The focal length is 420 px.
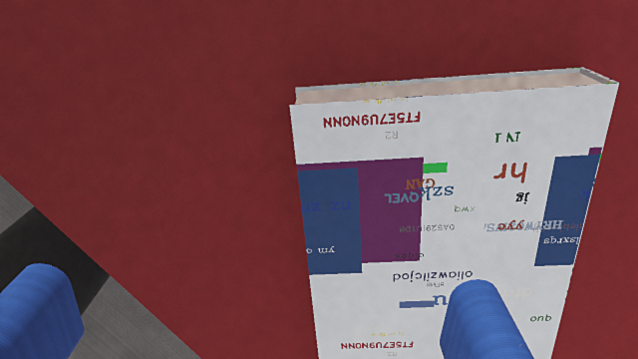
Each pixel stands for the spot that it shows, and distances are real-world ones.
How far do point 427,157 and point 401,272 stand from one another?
2.69 inches

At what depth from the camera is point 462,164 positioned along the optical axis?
0.641 feet

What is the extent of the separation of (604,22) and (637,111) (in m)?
0.05

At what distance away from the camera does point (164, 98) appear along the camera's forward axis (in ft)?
0.71

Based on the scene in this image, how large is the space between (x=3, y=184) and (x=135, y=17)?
0.54m

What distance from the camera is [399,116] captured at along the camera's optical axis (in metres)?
0.19

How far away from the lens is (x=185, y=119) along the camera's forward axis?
222 mm

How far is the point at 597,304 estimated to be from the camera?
269mm

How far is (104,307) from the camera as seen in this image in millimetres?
640

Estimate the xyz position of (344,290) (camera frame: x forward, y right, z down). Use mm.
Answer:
(233, 14, 62)

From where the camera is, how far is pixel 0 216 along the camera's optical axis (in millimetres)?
571

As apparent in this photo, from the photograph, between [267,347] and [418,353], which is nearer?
[418,353]

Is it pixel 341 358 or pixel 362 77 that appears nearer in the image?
pixel 362 77

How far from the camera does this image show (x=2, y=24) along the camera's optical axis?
20.3 cm

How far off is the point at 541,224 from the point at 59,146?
0.26 metres

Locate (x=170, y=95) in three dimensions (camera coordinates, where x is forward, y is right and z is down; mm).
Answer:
(216, -76, -43)

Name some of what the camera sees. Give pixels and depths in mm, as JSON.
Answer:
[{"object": "book", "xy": [445, 201], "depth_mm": 205}]
